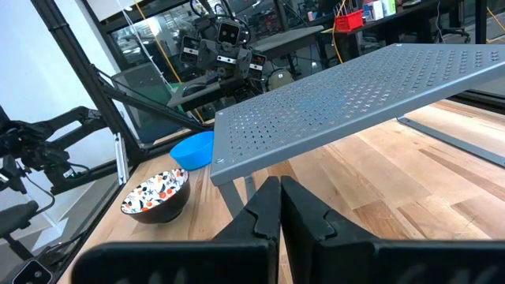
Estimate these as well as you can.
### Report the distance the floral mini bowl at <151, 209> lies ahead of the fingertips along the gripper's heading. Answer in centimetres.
roughly 23.2 cm

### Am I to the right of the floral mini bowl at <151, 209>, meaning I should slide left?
yep

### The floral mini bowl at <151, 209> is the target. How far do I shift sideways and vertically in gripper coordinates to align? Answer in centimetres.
16.8 cm to the left; 17.4 cm down

